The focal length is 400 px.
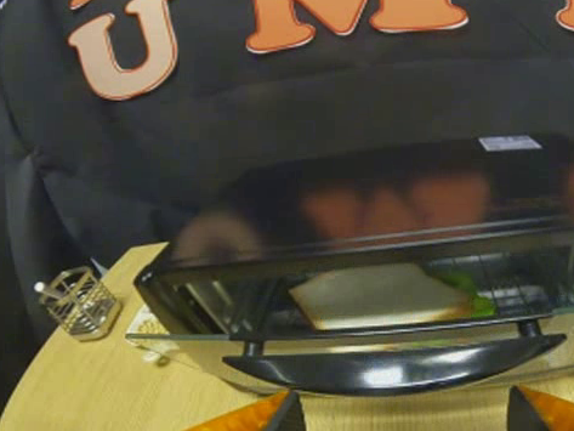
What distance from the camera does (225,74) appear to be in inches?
25.83

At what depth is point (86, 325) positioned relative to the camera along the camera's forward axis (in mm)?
586

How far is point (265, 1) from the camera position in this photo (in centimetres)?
55.8

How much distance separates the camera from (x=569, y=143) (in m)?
0.307

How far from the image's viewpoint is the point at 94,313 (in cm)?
60.8

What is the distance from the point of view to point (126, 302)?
0.679 m

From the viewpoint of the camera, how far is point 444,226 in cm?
21.1

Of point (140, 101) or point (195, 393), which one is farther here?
point (140, 101)

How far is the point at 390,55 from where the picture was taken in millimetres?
559

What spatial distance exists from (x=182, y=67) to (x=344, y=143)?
0.343m

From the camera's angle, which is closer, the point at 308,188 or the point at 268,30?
the point at 308,188

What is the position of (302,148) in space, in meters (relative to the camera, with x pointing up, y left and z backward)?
(0.135, -0.023, -0.697)

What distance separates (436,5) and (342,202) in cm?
43.9

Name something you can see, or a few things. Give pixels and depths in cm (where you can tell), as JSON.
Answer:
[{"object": "food", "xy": [381, 295]}, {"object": "black toaster oven", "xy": [442, 198], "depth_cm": 25.1}, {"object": "wire basket", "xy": [81, 302]}]

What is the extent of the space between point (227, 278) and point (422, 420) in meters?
0.210

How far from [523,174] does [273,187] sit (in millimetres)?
220

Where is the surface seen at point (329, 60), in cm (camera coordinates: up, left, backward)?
(28.5, -5.1, -59.2)

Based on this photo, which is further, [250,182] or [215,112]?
[215,112]
